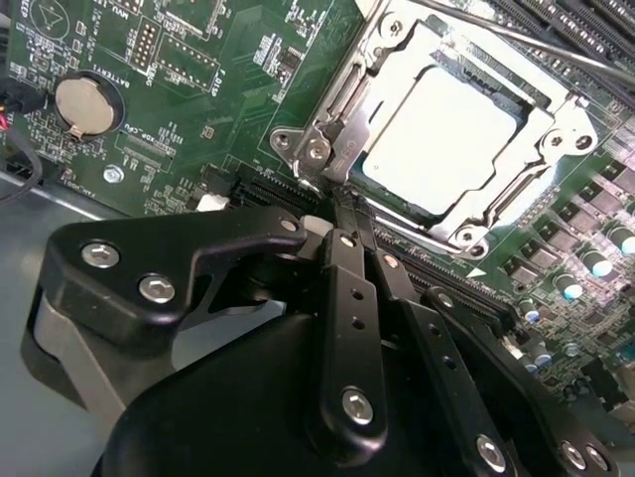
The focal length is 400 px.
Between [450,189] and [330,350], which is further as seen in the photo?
[450,189]

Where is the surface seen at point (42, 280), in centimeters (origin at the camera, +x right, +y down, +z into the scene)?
(-4.8, 0.8, 6.8)

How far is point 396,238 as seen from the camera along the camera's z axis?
0.17 m

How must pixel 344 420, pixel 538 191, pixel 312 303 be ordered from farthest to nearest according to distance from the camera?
pixel 538 191
pixel 312 303
pixel 344 420

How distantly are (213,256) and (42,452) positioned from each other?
26.5 centimetres

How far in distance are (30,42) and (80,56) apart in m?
0.02

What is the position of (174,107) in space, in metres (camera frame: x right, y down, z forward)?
(-0.051, -0.046, 0.141)

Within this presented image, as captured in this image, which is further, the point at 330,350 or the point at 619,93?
the point at 619,93

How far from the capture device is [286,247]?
0.347 ft

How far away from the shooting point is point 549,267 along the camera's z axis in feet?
0.56

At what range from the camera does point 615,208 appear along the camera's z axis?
15.2 centimetres

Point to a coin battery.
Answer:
(83,104)

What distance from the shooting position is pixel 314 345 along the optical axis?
0.08 m

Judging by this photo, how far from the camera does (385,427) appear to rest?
0.06m

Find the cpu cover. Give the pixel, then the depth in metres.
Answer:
(557, 124), 0.134 metres

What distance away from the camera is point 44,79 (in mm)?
138

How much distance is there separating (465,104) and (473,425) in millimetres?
99

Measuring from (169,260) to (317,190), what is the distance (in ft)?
0.28

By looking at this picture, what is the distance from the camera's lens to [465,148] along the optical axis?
0.448ft

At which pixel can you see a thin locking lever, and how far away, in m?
[551, 47], 0.124 m
